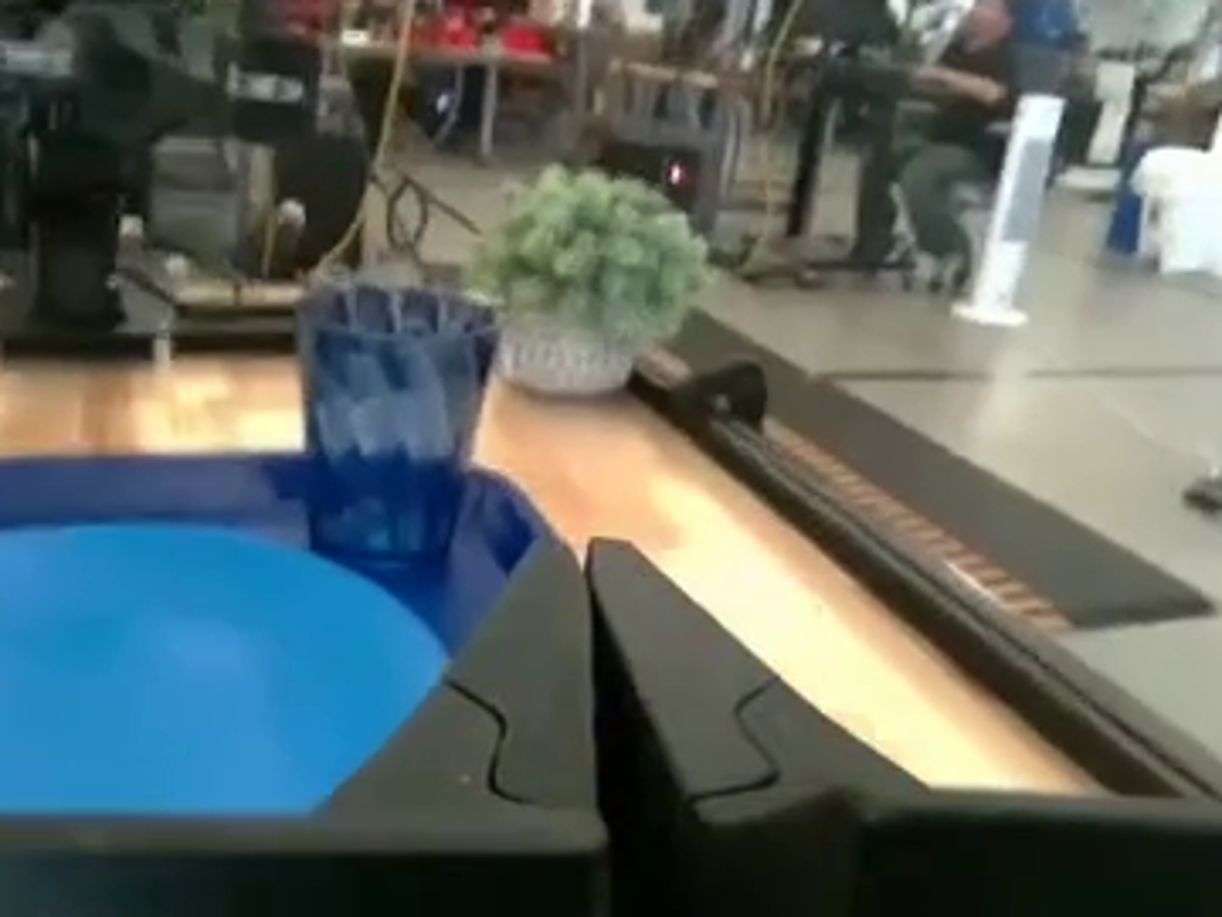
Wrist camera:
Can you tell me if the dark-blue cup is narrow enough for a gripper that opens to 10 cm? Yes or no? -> Yes.
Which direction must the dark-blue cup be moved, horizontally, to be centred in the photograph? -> Right.
